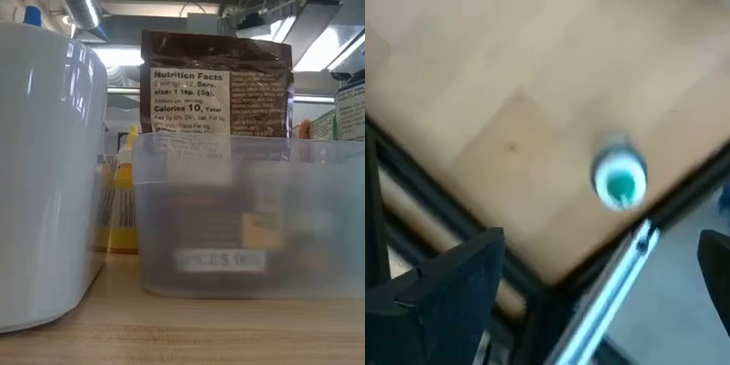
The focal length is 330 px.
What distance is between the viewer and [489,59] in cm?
26.3

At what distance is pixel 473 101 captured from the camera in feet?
0.90

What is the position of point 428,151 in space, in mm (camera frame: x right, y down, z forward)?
(-102, -27, 291)

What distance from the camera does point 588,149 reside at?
27.1 cm

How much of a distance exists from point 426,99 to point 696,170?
23.2cm

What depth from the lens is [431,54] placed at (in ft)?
0.88

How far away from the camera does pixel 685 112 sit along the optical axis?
25.2cm

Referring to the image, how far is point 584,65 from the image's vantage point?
0.25m

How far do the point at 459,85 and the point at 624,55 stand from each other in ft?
0.44

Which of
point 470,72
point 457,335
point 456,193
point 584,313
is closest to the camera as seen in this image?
point 457,335

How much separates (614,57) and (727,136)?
110 mm

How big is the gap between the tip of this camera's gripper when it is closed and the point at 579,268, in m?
0.20

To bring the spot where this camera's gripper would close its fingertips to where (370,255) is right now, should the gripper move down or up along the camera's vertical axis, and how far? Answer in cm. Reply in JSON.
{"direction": "down", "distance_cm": 2.2}

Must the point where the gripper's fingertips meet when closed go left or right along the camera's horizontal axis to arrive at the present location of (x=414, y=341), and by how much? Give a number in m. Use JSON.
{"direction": "left", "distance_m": 0.041}

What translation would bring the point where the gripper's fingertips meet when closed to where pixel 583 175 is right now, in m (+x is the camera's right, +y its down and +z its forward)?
(0.013, -0.026, 0.169)

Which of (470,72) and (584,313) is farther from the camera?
(470,72)

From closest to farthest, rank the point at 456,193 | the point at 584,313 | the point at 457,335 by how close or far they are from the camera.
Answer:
1. the point at 457,335
2. the point at 584,313
3. the point at 456,193

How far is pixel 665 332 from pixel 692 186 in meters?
0.15

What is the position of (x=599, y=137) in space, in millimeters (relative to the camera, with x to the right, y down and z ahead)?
(43, -37, 266)

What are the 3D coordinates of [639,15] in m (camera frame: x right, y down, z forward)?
(0.068, -0.123, 0.238)

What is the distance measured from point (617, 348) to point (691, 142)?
21.1 centimetres

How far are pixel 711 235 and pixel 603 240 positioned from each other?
0.20m

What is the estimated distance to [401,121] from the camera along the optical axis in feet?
0.94

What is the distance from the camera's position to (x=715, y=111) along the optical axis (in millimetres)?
249

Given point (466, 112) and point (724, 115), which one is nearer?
point (724, 115)

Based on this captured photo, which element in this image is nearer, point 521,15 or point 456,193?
point 521,15

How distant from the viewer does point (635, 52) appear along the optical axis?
24.6cm
